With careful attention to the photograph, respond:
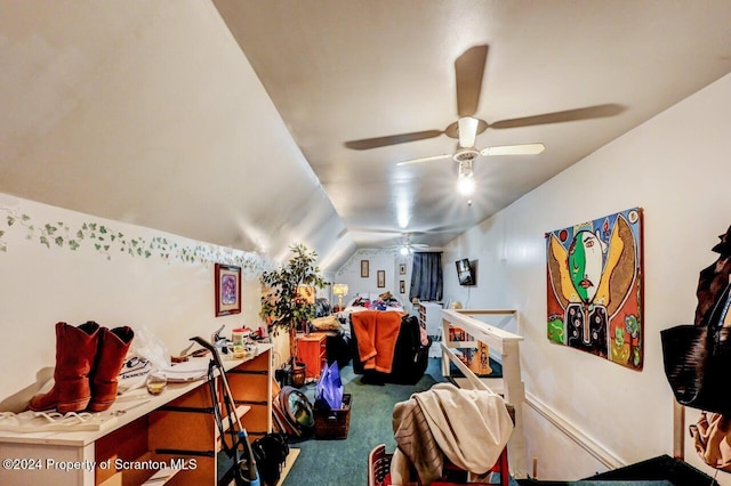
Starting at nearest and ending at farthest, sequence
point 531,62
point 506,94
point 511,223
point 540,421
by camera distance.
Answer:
1. point 531,62
2. point 506,94
3. point 540,421
4. point 511,223

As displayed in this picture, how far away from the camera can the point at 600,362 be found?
2.26m

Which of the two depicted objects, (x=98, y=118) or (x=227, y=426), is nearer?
(x=98, y=118)

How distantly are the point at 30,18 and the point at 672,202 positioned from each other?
275 centimetres

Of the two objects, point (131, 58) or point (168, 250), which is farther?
point (168, 250)

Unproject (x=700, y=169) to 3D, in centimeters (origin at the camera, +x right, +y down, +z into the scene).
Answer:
(165, -36, 158)

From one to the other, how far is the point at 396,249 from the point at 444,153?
6.54 metres

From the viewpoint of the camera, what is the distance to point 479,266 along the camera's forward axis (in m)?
5.25

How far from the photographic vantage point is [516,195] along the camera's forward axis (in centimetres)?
352

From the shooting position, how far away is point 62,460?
39.0 inches

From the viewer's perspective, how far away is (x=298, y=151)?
103 inches

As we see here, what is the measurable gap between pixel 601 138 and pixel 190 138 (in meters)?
2.49

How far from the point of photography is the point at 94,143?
1306 millimetres

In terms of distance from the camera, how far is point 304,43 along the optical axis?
124 centimetres

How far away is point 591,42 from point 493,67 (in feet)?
1.13

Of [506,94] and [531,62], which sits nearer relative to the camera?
[531,62]

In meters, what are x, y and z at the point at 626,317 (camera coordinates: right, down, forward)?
(1.65, 0.47, 2.02)

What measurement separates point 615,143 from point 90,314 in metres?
3.19

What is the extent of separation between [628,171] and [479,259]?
330 cm

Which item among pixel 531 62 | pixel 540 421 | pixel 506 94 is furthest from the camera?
pixel 540 421

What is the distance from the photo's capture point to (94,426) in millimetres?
1045

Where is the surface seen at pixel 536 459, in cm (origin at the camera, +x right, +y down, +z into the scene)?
(145, 183, 271)

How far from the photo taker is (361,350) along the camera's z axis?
14.1ft
